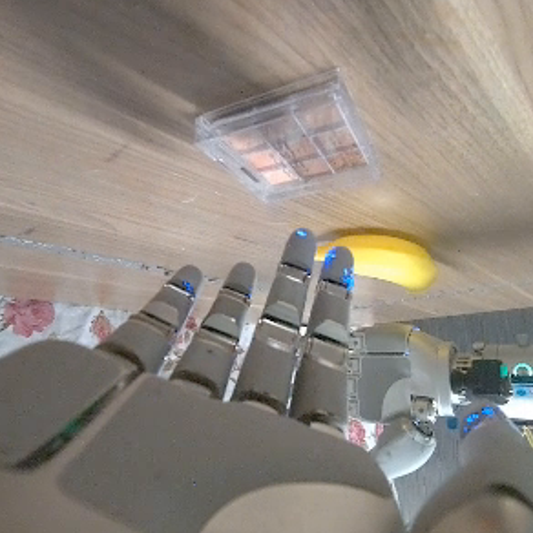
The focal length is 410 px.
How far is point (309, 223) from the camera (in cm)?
30.9
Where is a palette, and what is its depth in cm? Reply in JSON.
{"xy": [282, 135], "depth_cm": 18.4}
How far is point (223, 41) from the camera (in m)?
0.140
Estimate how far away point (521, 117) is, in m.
0.186
